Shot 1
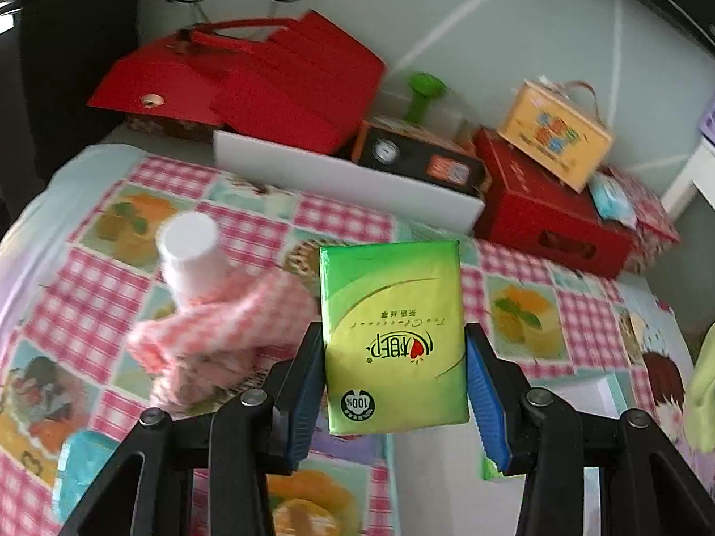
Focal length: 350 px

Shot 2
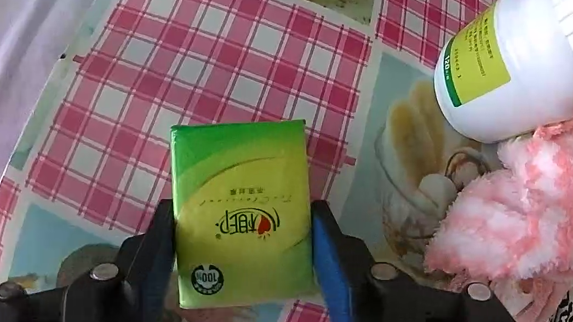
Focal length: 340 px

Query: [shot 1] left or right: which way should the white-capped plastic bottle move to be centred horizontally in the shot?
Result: right
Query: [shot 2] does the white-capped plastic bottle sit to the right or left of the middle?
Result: right
